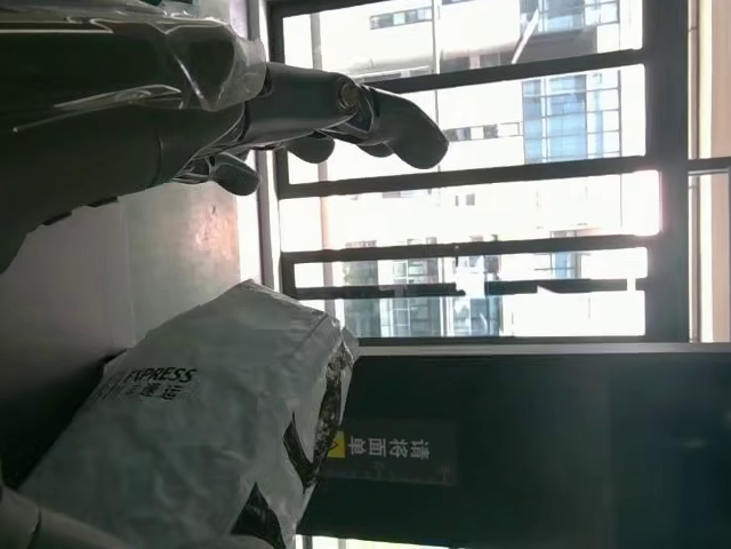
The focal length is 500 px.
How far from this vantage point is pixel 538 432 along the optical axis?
1.078ft

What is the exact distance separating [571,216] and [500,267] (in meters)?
0.322

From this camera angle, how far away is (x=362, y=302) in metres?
2.062

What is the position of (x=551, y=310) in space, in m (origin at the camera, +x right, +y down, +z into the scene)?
(0.716, 0.141, 1.997)

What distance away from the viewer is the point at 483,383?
333 mm

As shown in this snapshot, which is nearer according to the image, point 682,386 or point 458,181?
point 682,386

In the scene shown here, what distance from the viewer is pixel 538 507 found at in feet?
1.079

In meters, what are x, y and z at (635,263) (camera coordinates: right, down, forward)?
(1.017, -0.041, 1.969)

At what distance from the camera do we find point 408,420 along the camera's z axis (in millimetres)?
340

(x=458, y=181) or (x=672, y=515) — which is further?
(x=458, y=181)

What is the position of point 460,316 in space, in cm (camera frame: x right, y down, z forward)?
(37.6, 16.8, 202.8)

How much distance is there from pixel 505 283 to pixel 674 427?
172.5 centimetres

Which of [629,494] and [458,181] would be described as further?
[458,181]

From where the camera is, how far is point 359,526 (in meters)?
0.346

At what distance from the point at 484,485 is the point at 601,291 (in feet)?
6.029

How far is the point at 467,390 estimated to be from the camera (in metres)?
0.335

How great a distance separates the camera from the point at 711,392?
318 millimetres

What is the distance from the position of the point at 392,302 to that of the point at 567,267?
2.244 ft

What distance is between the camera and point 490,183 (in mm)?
1991

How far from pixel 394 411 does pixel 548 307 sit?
1.793 metres

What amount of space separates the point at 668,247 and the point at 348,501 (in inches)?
78.93
